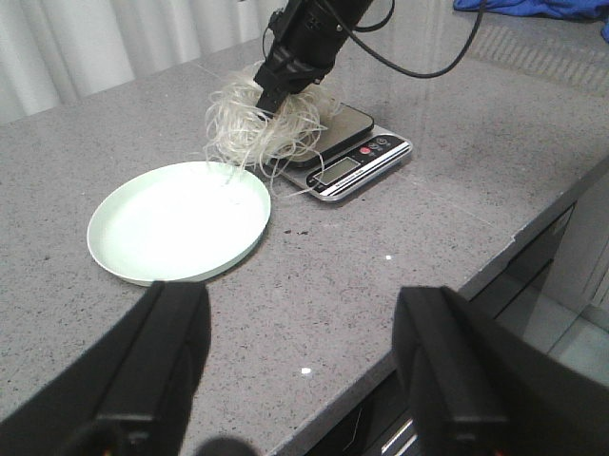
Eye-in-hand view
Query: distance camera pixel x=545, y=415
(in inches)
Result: Close to 2.7 in.
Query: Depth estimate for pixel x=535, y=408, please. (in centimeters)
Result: Its depth is about 7.0 cm.
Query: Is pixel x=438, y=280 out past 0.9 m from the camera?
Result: no
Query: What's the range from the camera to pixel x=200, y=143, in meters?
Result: Looks like 0.619 m.
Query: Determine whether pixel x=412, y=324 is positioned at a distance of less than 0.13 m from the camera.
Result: yes
